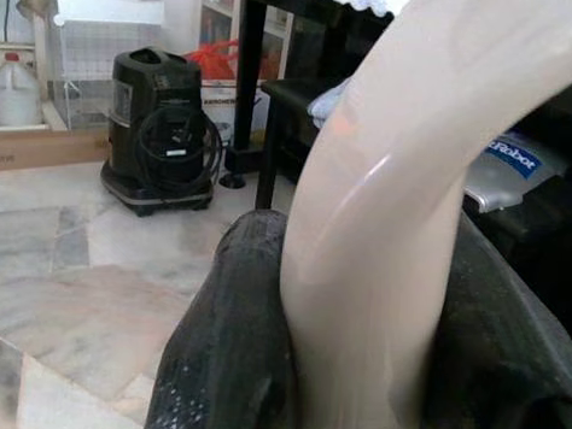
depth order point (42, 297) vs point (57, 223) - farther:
point (57, 223)
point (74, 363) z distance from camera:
90.8 cm
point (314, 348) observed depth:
6.2 cm
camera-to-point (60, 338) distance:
95.5 cm
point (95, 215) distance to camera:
134.4 cm
